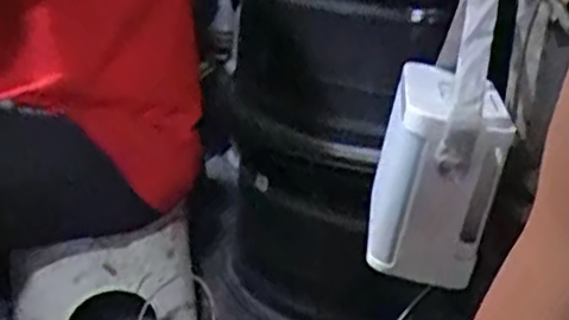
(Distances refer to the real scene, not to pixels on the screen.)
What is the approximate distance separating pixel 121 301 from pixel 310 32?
1.464ft

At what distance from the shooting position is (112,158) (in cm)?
88.9

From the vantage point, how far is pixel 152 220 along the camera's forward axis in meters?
0.969

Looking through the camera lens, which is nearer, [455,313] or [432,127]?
[432,127]

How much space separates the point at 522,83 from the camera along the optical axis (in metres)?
0.717

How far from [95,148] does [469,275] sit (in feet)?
1.371

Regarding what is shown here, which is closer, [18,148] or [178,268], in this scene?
[18,148]

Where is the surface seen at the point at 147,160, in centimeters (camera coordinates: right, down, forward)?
(-16.0, 0.0, 92.9)

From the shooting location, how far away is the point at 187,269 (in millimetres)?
1005

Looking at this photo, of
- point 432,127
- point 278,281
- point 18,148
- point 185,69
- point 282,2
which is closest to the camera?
point 432,127

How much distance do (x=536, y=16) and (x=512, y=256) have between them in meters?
0.381

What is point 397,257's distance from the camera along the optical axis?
0.710 m

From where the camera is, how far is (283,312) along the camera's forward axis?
3.747 ft

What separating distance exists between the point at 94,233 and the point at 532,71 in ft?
1.704

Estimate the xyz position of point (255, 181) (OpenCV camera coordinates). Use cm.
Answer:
(-4.2, 3.1, 115.1)

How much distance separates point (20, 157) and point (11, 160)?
0.53 inches

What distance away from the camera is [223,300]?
1155 millimetres

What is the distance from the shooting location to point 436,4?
1.022 metres

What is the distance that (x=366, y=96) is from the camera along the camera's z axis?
49.01 inches

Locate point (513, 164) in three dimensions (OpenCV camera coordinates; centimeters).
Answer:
(21.2, 0.4, 72.0)

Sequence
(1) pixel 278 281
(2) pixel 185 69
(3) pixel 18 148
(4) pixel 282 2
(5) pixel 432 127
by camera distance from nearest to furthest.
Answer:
(5) pixel 432 127 → (3) pixel 18 148 → (2) pixel 185 69 → (4) pixel 282 2 → (1) pixel 278 281

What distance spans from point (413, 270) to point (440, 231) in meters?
0.044

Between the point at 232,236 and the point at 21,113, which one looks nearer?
the point at 21,113
